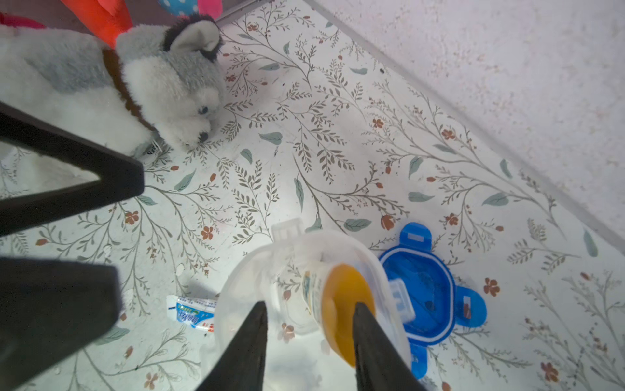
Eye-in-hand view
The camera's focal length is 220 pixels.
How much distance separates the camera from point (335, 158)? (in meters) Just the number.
0.279
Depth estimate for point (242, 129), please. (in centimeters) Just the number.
29.4
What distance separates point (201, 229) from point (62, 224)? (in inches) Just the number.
6.2
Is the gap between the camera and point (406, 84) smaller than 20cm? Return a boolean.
False
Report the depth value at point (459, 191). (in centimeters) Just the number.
26.3
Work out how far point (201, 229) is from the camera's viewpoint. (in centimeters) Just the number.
24.6
